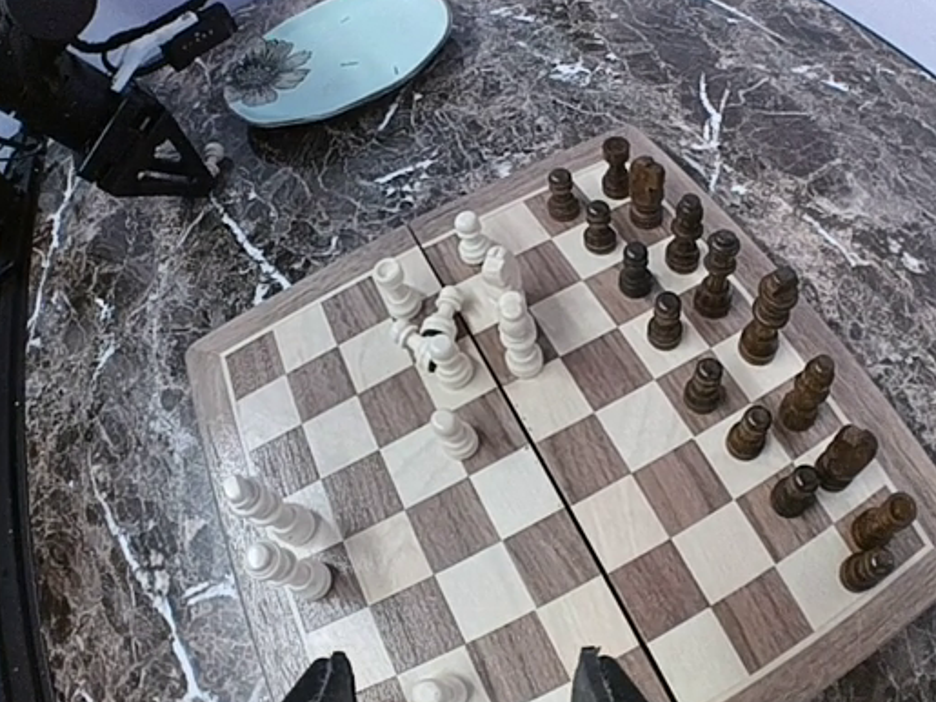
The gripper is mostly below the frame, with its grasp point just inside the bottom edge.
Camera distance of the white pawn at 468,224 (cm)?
Around 28.5 centimetres
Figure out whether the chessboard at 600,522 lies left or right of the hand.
Right
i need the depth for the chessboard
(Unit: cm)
Around 23.1 centimetres
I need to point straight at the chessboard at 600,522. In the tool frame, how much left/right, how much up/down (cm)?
Right 5.3 centimetres / down 6.5 centimetres
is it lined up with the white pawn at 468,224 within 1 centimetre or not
No
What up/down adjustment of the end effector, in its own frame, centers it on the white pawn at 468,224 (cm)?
Up 2.6 centimetres
